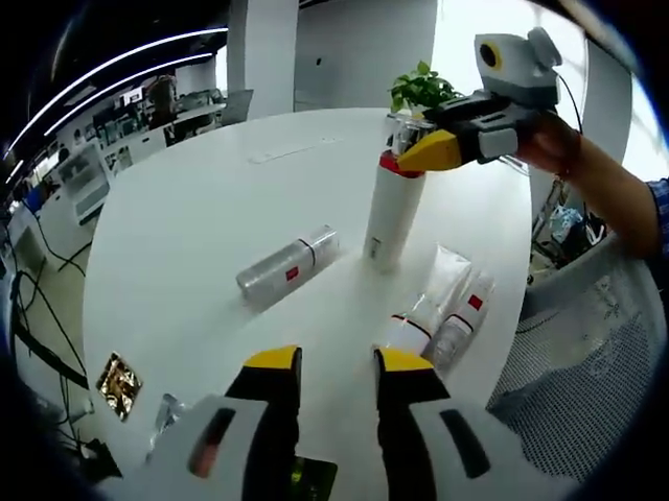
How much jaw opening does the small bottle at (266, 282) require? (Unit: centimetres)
About 4.2 cm, judging by the image.
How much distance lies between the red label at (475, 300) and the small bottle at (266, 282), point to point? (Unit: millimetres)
It's about 209 mm.
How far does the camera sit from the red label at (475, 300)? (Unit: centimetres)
I'd estimate 18.9 cm.
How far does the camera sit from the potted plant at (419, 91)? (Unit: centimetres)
Around 77.3 cm.
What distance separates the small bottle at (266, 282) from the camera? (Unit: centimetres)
Close to 20.3 cm.
